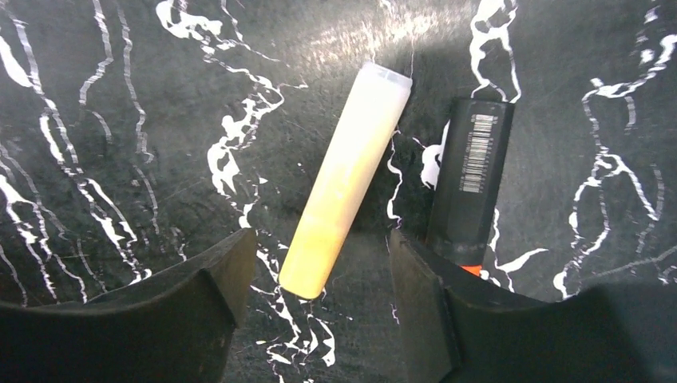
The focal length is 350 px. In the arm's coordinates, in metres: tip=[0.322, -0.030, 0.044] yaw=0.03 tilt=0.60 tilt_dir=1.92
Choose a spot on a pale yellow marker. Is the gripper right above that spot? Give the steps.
Pale yellow marker: pixel (382, 88)
Where the gripper would land: (328, 223)
Gap right in the image ≈ 0.023 m
Gap up in the image ≈ 0.061 m
Image right, in the arm's axes = (cos(yaw), sin(yaw)) = (cos(0.03), sin(0.03)) = (1.000, 0.030)
Image up, in the arm's axes = (-sin(yaw), cos(yaw)) = (-0.030, 1.000)
Move = gap right · image right + gap up · image up = 0.023 · (1.000, 0.030) + 0.061 · (-0.030, 1.000) = (0.021, 0.062) m
Target = tip + move = (0.322, -0.030) + (0.021, 0.062) = (0.343, 0.032) m
Distance to move = √(0.021² + 0.062²) = 0.065 m
Lined up (within 0.02 m)? 0.065 ≥ 0.02, so no
